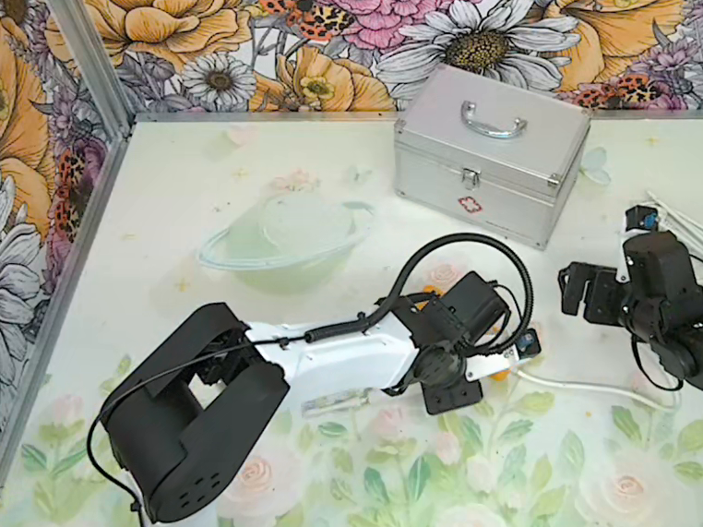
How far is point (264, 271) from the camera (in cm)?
105.2
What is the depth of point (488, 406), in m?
0.906
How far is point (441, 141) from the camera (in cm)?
98.9
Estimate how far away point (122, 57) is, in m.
1.178
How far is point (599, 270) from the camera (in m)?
0.831
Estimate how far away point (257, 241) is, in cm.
108.2
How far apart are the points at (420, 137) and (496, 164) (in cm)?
11.9
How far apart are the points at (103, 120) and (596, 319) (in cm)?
90.6
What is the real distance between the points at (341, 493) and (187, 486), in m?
0.408
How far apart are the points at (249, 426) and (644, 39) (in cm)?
92.0
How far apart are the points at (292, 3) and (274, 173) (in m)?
0.277
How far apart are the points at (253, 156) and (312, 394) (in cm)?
70.7
